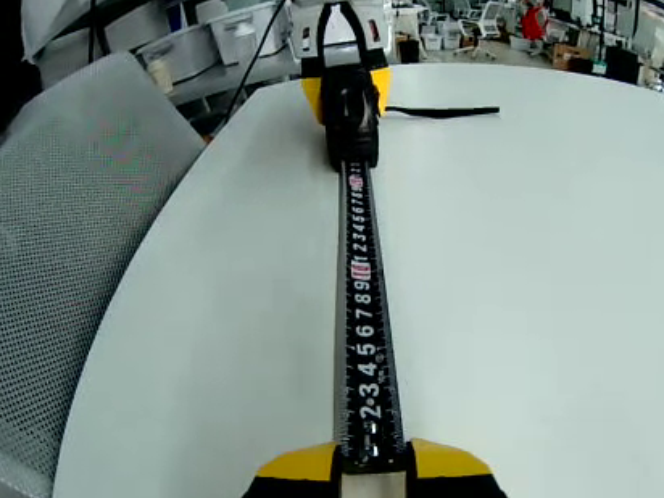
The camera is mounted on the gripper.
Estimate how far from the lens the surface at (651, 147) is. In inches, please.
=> 10.8 in
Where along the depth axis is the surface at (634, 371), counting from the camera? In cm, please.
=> 11.2 cm
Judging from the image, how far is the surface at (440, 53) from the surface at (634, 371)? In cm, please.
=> 455.8 cm
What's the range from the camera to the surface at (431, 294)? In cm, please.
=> 17.7 cm
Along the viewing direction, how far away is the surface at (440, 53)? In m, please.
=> 3.685 m
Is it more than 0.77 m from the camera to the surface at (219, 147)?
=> no
